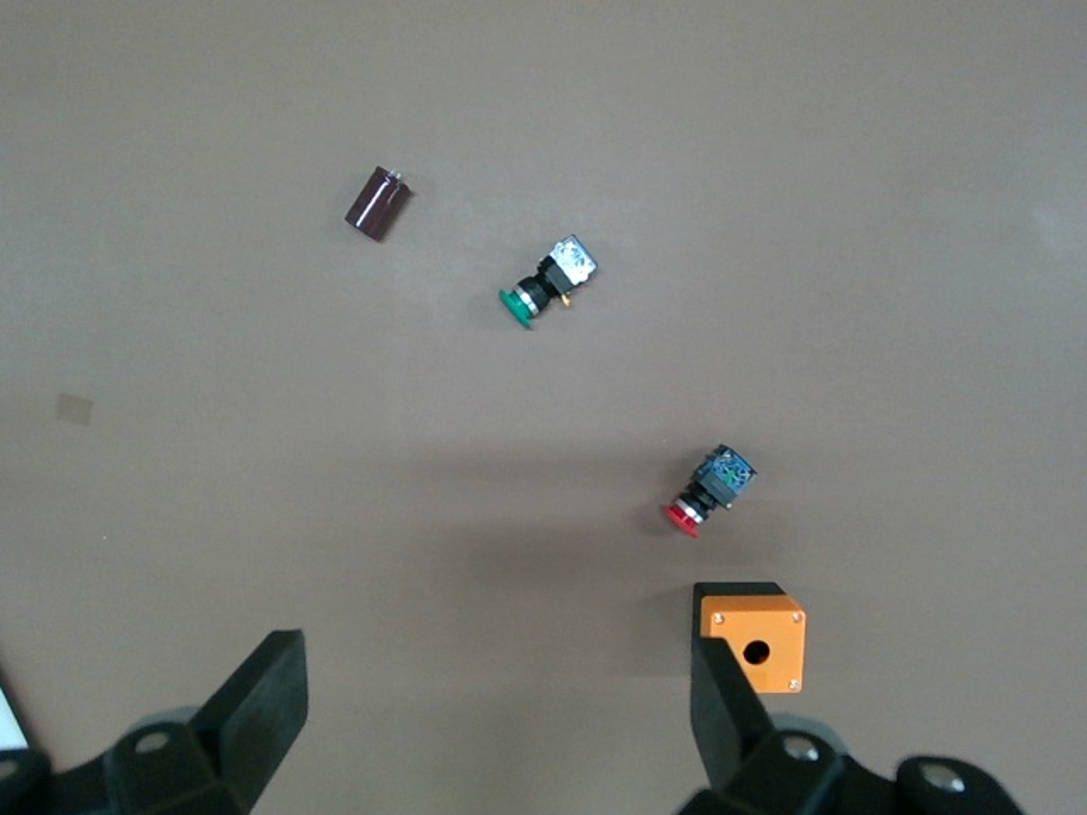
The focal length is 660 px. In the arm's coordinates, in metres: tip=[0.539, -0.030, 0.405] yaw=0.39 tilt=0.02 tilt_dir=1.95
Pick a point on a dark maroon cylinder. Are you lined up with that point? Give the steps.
Dark maroon cylinder: at (382, 196)
Going straight down, the gripper lands at: (530, 435)
Gap right in the picture ≈ -0.114 m
Gap up in the picture ≈ 0.197 m
Picture right, in the arm's axes = (cos(yaw), sin(yaw)) = (cos(0.39), sin(0.39)) = (0.925, 0.380)
Picture up, in the arm's axes = (-sin(yaw), cos(yaw)) = (-0.380, 0.925)
Move = gap right × picture right + gap up × picture up = -0.114 × (0.925, 0.380) + 0.197 × (-0.380, 0.925) = (-0.180, 0.139) m
Goal = tip + move = (0.539, -0.030) + (-0.180, 0.139) = (0.359, 0.109) m
Distance to move = √((-0.180)² + 0.139²) = 0.227 m
Lined up (within 0.02 m)? 0.227 ≥ 0.02, so no
